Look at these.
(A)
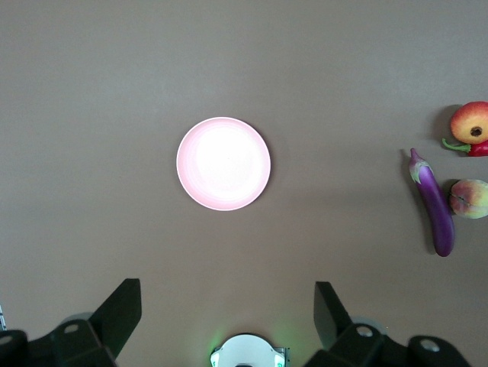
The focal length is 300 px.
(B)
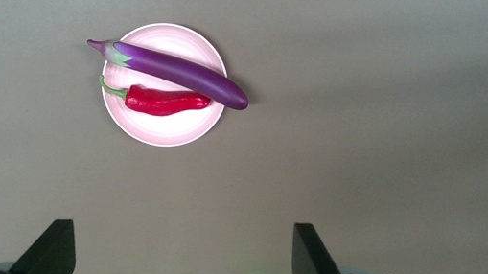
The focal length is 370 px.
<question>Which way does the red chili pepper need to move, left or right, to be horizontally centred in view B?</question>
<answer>right</answer>
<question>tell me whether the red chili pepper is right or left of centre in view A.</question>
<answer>right</answer>
